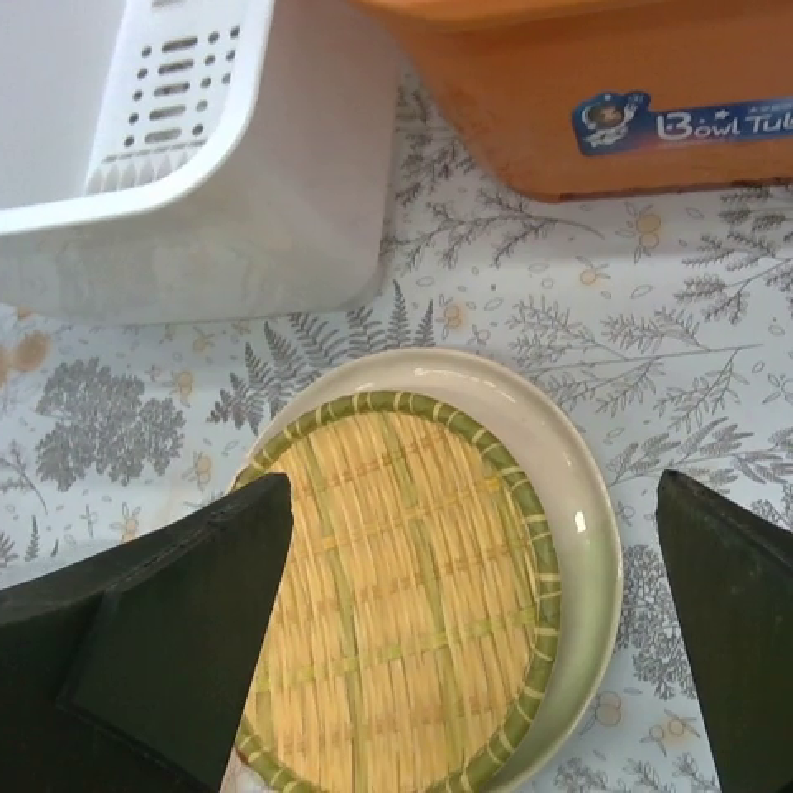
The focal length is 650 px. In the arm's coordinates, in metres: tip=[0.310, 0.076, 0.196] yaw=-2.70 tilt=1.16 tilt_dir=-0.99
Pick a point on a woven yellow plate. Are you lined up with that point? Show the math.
Woven yellow plate: pixel (403, 669)
Going straight down, the gripper lands at: (574, 532)
Error right in the image ≈ -0.071 m
Error up in the image ≈ -0.057 m
Image right, in the arm's axes = (cos(yaw), sin(yaw)) = (cos(-2.70), sin(-2.70)) = (-0.904, -0.427)
Image up, in the arm's axes = (-sin(yaw), cos(yaw)) = (0.427, -0.904)
Move = error right × image right + error up × image up = -0.071 × (-0.904, -0.427) + (-0.057) × (0.427, -0.904) = (0.040, 0.082) m
New position = tip + move = (0.310, 0.076) + (0.040, 0.082) = (0.350, 0.158) m
Length of the move = √(0.040² + 0.082²) = 0.091 m
Lined up (within 0.02 m)? 0.091 ≥ 0.02, so no
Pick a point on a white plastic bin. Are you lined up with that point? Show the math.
White plastic bin: pixel (235, 172)
Going straight down, the gripper lands at: (574, 532)
Error right in the image ≈ -0.098 m
Error up in the image ≈ 0.120 m
Image right, in the arm's axes = (cos(yaw), sin(yaw)) = (cos(-2.70), sin(-2.70)) = (-0.904, -0.427)
Image up, in the arm's axes = (-sin(yaw), cos(yaw)) = (0.427, -0.904)
Move = error right × image right + error up × image up = -0.098 × (-0.904, -0.427) + 0.120 × (0.427, -0.904) = (0.140, -0.067) m
New position = tip + move = (0.310, 0.076) + (0.140, -0.067) = (0.450, 0.009) m
Length of the move = √(0.140² + (-0.067)²) = 0.155 m
Lined up (within 0.02 m)? 0.155 ≥ 0.02, so no
